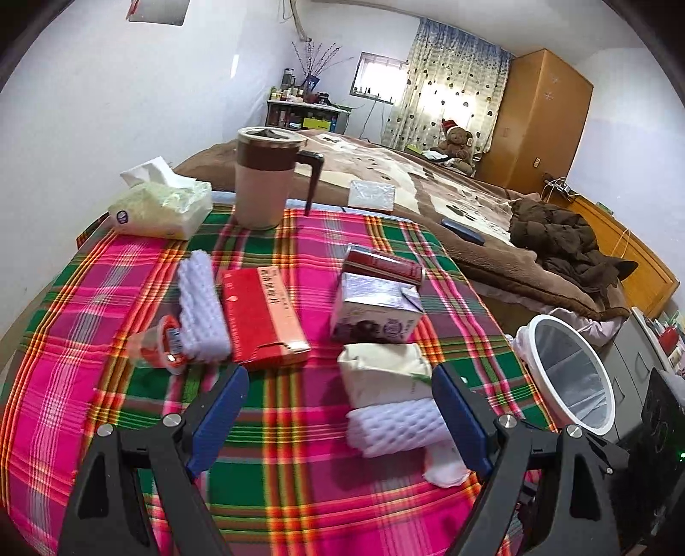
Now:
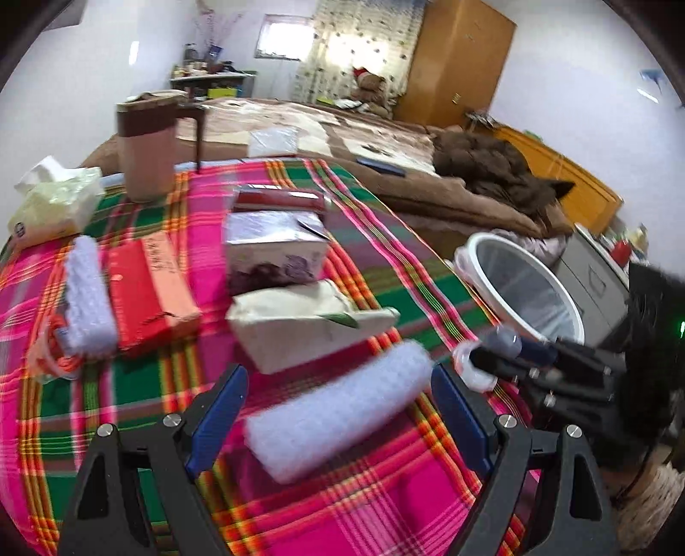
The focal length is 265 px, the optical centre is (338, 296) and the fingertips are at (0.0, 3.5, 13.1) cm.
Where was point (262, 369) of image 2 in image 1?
[355, 404]
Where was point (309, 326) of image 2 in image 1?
[399, 379]
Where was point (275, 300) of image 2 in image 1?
[374, 353]
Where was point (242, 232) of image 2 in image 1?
[357, 293]
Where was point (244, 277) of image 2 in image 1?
[349, 328]
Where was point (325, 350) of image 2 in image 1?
[407, 400]
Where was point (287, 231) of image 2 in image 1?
[392, 299]
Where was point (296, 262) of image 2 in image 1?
[394, 324]
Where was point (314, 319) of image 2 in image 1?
[404, 375]
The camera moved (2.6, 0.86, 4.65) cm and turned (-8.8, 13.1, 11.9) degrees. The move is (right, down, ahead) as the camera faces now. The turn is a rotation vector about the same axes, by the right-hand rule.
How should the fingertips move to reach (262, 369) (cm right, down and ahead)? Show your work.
Match in image 1: (355, 404)
Lens distortion: too large to triangulate
Estimated depth: about 13.8 cm
Right of the camera: about -4.2 cm
Down from the camera: about 4.1 cm
From the fingertips = (right, down, depth) - fingertips = (-4.2, 4.1, 13.8) - (0.0, 3.5, 13.1) = (-4.2, 0.6, 0.7) cm
Between the fingers? maybe
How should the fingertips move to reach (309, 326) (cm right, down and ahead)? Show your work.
Match in image 1: (399, 379)
Lens distortion: too large to triangulate
Estimated depth: about 13.3 cm
Right of the camera = (x - centre x) * depth / focal length = (309 - 338) * 13.3 / 265 = -1.5 cm
Down from the camera = (y - centre y) * depth / focal length = (326 - 296) * 13.3 / 265 = 1.5 cm
From the fingertips = (right, down, depth) - fingertips = (-1.5, 1.5, 13.3) - (0.0, 3.5, 13.1) = (-1.5, -2.0, 0.2) cm
Between the fingers? no
